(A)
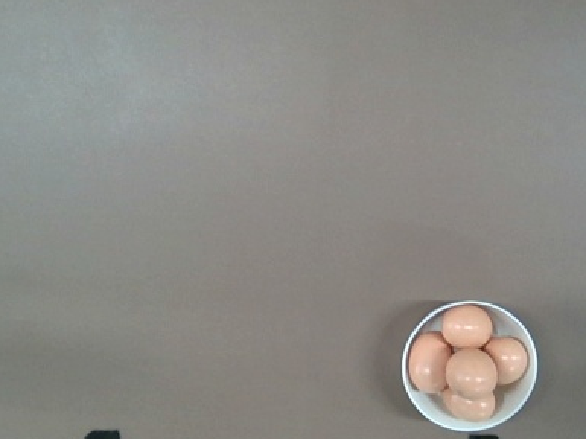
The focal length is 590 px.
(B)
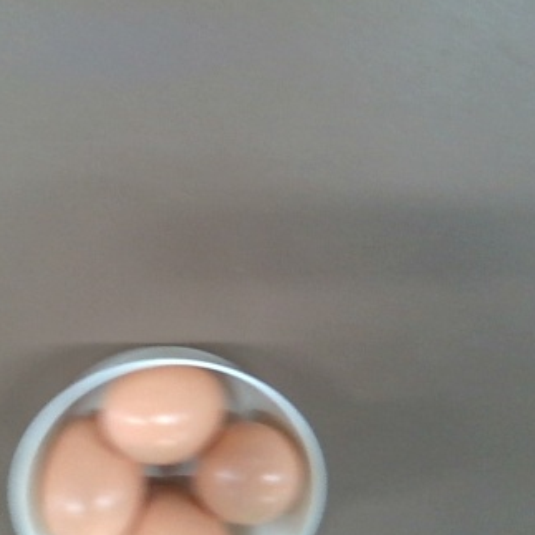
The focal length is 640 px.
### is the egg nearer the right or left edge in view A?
right

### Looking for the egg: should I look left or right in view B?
left

